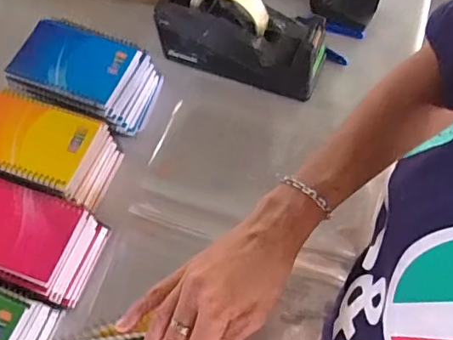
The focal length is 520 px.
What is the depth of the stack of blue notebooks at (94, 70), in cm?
63.6
